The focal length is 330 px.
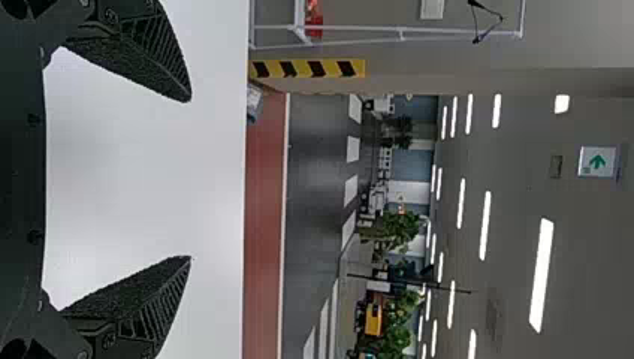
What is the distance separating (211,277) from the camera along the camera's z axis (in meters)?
0.441

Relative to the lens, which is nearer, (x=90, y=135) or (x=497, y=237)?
(x=90, y=135)

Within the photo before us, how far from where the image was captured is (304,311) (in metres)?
4.342

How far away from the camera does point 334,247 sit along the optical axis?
239.16 inches

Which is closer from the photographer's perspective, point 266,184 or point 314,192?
point 266,184

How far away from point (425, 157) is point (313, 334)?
737.9 cm

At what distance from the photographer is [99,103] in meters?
0.264

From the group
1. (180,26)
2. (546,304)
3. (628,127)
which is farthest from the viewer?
(546,304)

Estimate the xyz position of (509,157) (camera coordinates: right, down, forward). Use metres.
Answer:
(3.041, -0.322, 5.098)

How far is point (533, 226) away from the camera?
4.001 meters

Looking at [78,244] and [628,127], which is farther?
[628,127]

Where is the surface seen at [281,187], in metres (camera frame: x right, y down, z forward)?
(-0.359, 0.098, 3.301)

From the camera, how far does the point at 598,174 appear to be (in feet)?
8.193

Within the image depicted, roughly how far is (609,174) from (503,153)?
3060mm

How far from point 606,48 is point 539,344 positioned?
3379 millimetres

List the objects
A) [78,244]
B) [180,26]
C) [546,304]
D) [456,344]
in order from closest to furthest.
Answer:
[78,244]
[180,26]
[546,304]
[456,344]

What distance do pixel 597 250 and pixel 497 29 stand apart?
2.198m

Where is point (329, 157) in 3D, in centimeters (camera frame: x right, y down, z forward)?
(20.1, -32.7, 523.1)

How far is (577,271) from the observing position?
2.955m

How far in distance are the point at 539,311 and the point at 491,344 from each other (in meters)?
1.964

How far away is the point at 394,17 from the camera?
1895 millimetres

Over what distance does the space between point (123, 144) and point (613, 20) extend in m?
2.273

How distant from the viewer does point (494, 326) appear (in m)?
5.114
